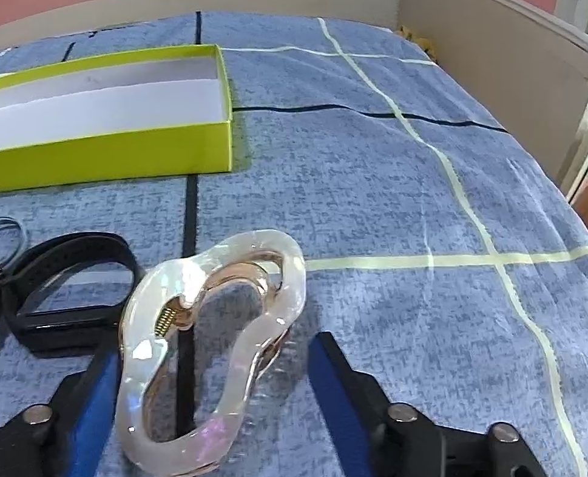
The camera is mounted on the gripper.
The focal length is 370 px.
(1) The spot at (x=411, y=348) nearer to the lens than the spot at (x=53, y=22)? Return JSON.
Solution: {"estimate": true}
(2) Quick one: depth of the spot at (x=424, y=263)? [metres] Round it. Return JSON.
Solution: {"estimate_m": 0.18}
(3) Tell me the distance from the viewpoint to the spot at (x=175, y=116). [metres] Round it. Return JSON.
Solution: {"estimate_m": 0.26}
